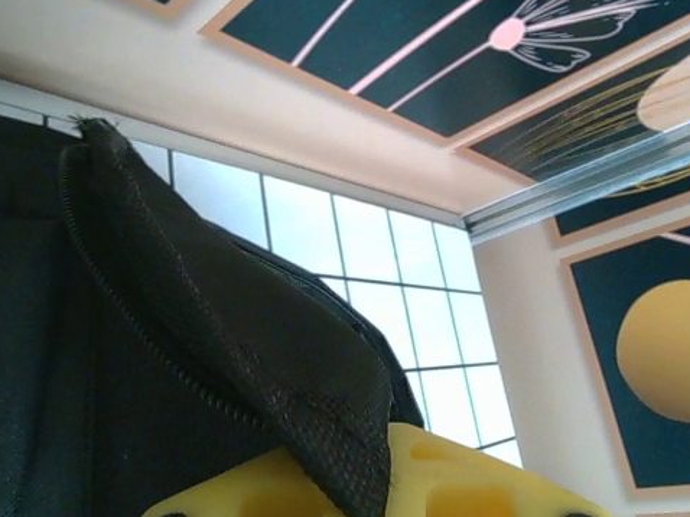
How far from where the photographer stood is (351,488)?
70mm

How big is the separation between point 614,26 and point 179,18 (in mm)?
359

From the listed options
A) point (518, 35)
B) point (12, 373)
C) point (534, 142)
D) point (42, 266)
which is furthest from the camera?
point (534, 142)

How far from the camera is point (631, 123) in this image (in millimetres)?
677

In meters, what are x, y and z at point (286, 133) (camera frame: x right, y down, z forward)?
(-0.057, -0.123, 0.563)

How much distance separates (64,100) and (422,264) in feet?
1.47

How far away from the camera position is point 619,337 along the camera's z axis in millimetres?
766

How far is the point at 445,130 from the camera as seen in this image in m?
0.62

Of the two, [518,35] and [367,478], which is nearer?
[367,478]

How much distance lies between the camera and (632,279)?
761mm

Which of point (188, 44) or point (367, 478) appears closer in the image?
point (367, 478)

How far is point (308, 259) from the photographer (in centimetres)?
57.2

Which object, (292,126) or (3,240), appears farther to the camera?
(292,126)

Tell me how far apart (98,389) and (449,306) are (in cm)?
49.8

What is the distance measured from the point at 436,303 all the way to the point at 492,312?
0.16 metres

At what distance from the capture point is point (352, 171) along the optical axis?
674mm

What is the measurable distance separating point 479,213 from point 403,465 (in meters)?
0.85

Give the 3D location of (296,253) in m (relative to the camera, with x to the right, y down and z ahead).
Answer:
(-0.047, -0.005, 0.562)

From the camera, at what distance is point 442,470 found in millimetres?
75

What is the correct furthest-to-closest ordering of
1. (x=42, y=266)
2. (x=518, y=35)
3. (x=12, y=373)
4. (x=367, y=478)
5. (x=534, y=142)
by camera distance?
(x=534, y=142) > (x=518, y=35) > (x=42, y=266) > (x=12, y=373) > (x=367, y=478)

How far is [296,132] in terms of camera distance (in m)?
0.56

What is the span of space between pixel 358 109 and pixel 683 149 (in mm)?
457

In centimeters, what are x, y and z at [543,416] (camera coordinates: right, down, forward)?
(28.7, 22.8, 82.0)
